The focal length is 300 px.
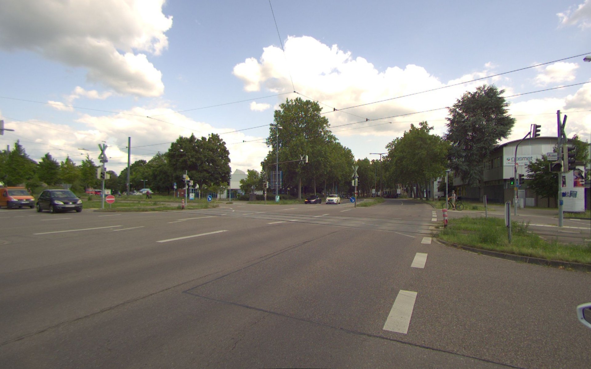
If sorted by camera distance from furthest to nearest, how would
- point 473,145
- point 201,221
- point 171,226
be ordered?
1. point 473,145
2. point 201,221
3. point 171,226

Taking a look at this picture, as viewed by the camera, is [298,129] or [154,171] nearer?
[298,129]

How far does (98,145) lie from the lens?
81.5 feet

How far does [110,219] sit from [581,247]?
17.2 m

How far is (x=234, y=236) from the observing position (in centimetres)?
928

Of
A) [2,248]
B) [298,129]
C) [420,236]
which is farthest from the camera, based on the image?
[298,129]

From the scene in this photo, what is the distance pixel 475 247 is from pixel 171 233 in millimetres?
8745

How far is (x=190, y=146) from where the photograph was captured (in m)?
56.7

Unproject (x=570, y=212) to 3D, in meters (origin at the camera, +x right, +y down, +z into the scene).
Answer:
(18.96, 1.73, 21.09)

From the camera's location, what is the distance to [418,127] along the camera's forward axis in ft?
163

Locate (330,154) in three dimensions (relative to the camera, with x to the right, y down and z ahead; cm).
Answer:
(605, -561, 5542)

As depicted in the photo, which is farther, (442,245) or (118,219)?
(118,219)

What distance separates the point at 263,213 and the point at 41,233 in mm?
11390

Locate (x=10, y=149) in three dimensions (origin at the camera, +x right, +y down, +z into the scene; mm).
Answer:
(-31859, -3968, 33573)

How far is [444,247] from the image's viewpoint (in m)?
7.64

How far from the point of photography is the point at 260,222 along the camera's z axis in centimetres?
1333

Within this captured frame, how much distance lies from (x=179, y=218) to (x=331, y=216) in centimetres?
816

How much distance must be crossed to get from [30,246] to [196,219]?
7.02 m

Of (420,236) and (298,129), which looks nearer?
(420,236)

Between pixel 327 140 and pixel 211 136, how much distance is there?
23.4 meters

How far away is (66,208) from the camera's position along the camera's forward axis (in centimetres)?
2115

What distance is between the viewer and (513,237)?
8.80 metres

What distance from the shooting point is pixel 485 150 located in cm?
4643
